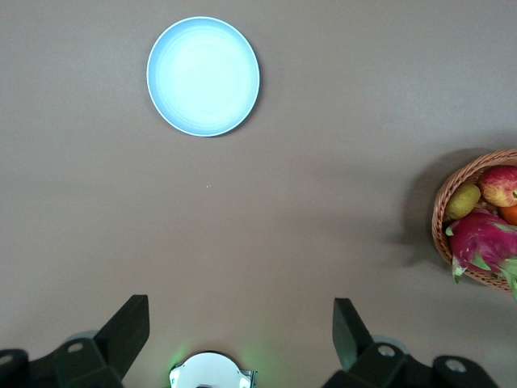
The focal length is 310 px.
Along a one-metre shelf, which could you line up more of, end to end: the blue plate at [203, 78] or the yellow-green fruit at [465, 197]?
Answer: the yellow-green fruit
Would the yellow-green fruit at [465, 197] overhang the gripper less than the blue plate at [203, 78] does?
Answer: yes
